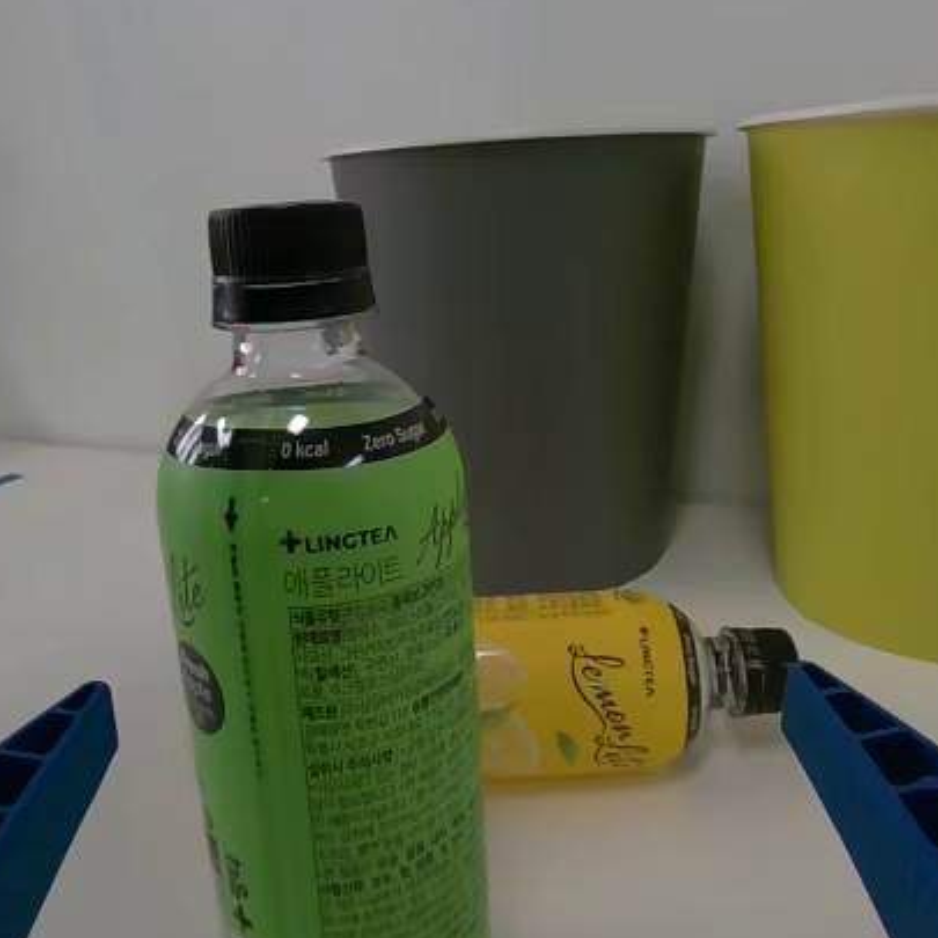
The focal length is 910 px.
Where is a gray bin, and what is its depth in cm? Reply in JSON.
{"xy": [529, 353], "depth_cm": 42.5}
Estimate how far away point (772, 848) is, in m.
0.291
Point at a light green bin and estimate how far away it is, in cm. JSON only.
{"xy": [885, 376], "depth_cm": 36.5}
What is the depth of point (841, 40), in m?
0.488
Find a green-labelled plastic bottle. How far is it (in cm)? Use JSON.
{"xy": [330, 714], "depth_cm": 16.9}
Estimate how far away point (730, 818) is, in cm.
30.5
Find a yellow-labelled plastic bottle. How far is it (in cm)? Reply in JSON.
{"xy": [594, 684], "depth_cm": 30.3}
